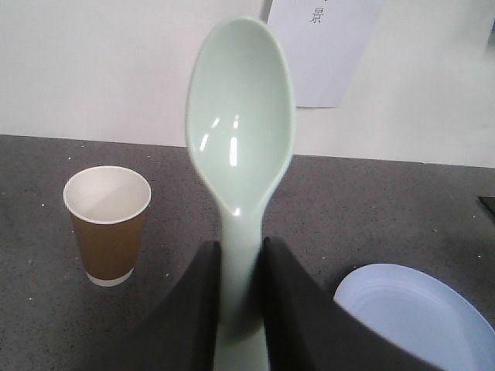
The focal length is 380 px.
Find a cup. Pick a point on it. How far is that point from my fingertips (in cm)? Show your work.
Where the fingertips would meet: pixel (239, 264), depth ≈ 12.0 cm
Cup: pixel (107, 199), depth ≈ 45.7 cm
Forward = object depth − fingertip depth = 45.7 − 12.0 = 33.7 cm
Right of the fingertips ≈ -15.7 cm
Down from the fingertips ≈ 0.6 cm
Distance = √(forward² + right² + down²) = √(33.7² + (-15.7)² + 0.6²) = 37.2 cm
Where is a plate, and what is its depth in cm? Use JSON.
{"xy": [406, 305], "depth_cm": 52.1}
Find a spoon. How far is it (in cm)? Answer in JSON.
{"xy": [241, 107], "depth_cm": 13.4}
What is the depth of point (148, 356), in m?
0.062
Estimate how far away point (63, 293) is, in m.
0.453
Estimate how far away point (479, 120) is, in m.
0.777
